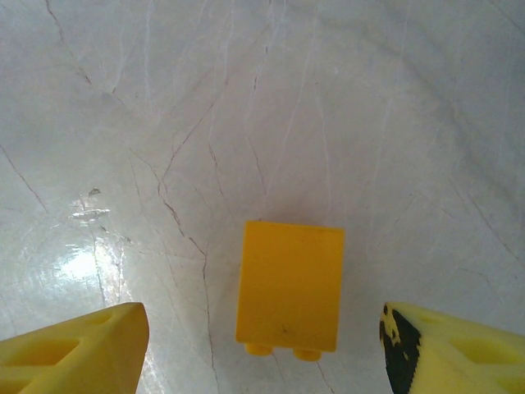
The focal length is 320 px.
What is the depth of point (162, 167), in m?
0.137
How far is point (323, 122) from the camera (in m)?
0.136
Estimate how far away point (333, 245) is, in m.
0.101
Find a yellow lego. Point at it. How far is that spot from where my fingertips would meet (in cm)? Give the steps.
Where the fingertips would meet: pixel (263, 319), depth ~ 9.3 cm
Yellow lego: pixel (289, 287), depth ~ 10.0 cm
Forward = object depth - fingertip depth = 10.0 - 9.3 = 0.7 cm
Right of the fingertips ~ 0.8 cm
Down from the fingertips ~ -0.7 cm
Straight-line distance = sqrt(forward**2 + right**2 + down**2) = sqrt(0.7**2 + 0.8**2 + (-0.7)**2) = 1.3 cm
